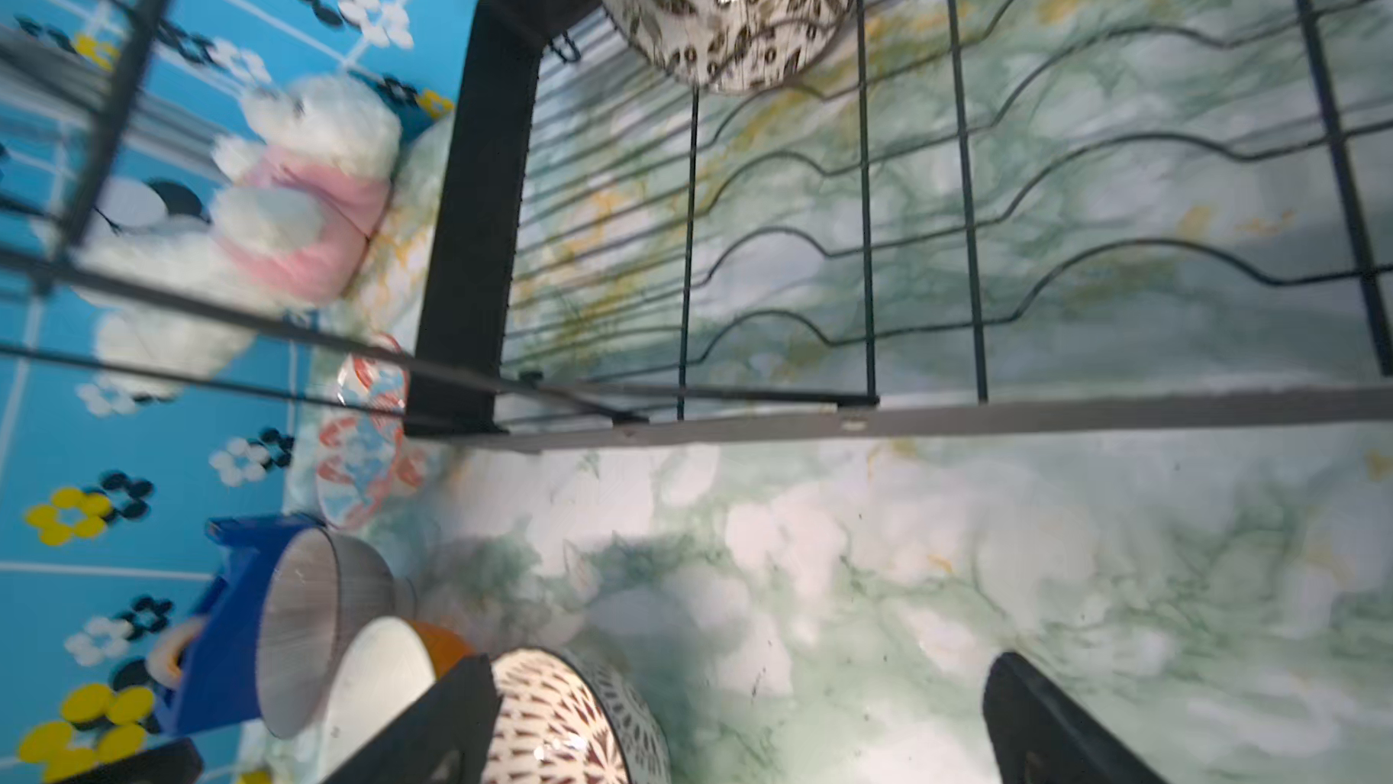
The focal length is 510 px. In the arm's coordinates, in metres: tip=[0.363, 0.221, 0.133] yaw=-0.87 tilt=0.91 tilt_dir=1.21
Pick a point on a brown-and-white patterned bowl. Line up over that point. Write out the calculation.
Brown-and-white patterned bowl: at (730, 14)
Going straight down, the gripper lands at: (898, 625)
Error right in the image ≈ -0.047 m
Error up in the image ≈ 0.269 m
Image right, in the arm's axes = (cos(yaw), sin(yaw)) = (cos(-0.87), sin(-0.87)) = (0.645, -0.764)
Image up, in the arm's axes = (-sin(yaw), cos(yaw)) = (0.764, 0.645)
Move = error right × image right + error up × image up = -0.047 × (0.645, -0.764) + 0.269 × (0.764, 0.645) = (0.175, 0.209) m
Target = tip + move = (0.363, 0.221) + (0.175, 0.209) = (0.538, 0.430) m
Length of the move = √(0.175² + 0.209²) = 0.273 m
Lined up before moving (within 0.02 m)? 0.273 ≥ 0.02, so no
